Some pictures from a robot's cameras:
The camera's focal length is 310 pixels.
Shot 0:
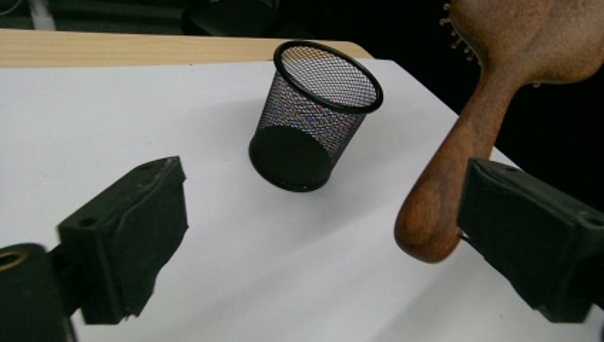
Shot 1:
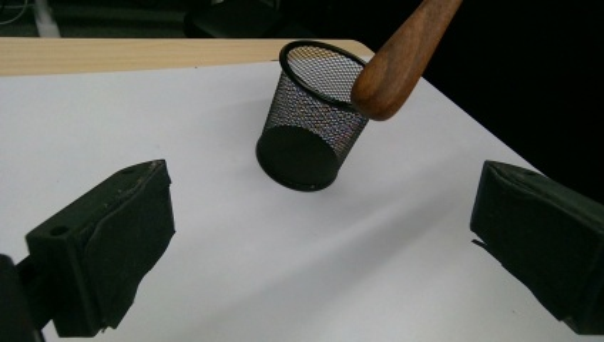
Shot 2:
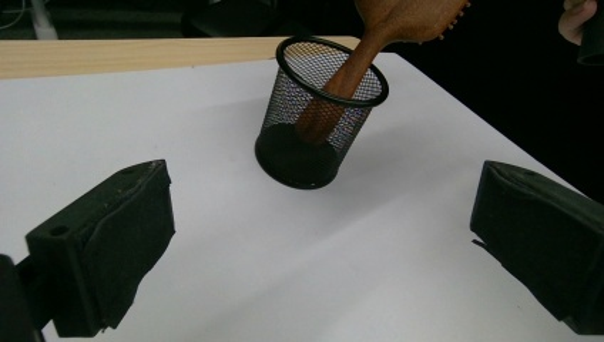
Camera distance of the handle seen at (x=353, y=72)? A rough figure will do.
10 in
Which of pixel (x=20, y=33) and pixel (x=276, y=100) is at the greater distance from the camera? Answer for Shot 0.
pixel (x=20, y=33)
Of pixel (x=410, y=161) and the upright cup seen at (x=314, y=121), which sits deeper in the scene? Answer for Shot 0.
pixel (x=410, y=161)
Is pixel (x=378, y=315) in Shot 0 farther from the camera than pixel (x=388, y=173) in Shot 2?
no
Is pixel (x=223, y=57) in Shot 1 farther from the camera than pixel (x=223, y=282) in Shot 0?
yes
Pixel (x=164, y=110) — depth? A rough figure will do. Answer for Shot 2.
11 in
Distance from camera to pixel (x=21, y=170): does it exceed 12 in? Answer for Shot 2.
no
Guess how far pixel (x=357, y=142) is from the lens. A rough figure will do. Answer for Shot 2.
14 in
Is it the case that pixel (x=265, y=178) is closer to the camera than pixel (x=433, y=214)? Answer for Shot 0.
no
